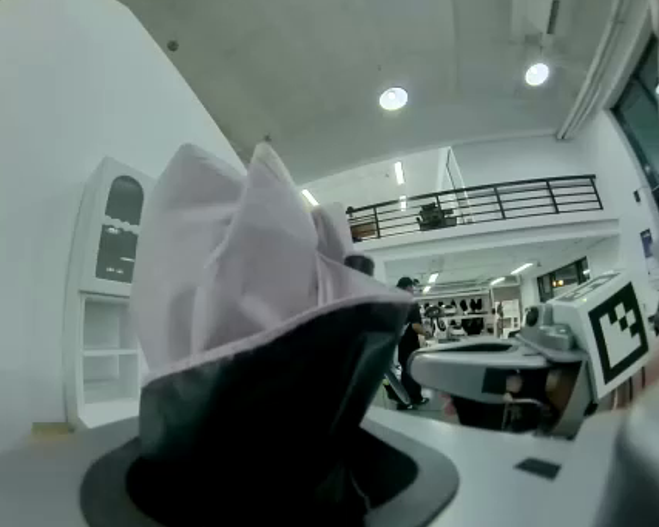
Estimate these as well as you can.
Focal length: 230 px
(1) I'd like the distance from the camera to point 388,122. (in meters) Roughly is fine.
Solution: roughly 4.33 meters
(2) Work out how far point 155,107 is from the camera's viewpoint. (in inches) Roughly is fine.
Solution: roughly 47 inches
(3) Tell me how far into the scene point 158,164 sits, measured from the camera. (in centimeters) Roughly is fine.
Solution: roughly 120 centimeters
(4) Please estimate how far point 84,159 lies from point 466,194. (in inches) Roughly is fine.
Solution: roughly 207 inches
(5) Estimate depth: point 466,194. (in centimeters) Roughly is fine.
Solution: roughly 430 centimeters
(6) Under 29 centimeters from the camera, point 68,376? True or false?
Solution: false
